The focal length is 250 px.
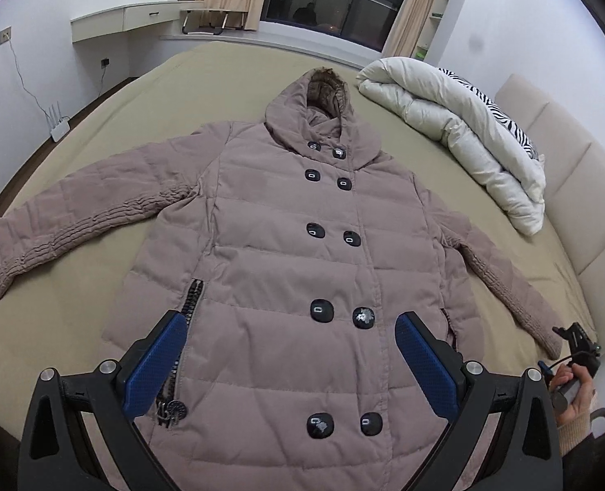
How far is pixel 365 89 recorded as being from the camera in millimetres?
1029

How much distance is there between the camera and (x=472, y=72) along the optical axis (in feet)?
5.869

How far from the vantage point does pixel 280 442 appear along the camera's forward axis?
0.194 metres

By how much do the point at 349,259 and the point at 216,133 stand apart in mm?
355

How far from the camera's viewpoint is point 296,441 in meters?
0.198

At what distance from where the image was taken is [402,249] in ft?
1.310

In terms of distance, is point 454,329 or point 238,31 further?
point 238,31

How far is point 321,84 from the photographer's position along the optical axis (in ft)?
2.120

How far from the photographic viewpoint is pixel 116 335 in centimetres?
20.4

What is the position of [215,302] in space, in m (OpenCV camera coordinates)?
(-0.096, 0.063, 0.264)

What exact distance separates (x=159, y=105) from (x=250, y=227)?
0.477m

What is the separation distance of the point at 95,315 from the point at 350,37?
11.910ft

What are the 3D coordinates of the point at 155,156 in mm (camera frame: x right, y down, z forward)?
(-255, -156, 372)

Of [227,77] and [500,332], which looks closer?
[500,332]

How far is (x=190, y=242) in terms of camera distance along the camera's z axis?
11.83 inches

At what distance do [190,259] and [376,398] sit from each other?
0.901 ft

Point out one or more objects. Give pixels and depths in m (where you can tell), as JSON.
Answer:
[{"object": "olive bed", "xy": [142, 114], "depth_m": 0.474}, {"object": "padded headboard", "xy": [563, 175]}, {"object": "padded coat", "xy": [298, 272], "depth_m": 0.317}, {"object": "pocket zipper", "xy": [193, 297], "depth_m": 0.261}, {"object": "rolled white duvet", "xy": [462, 142], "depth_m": 0.820}]

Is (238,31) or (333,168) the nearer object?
(333,168)
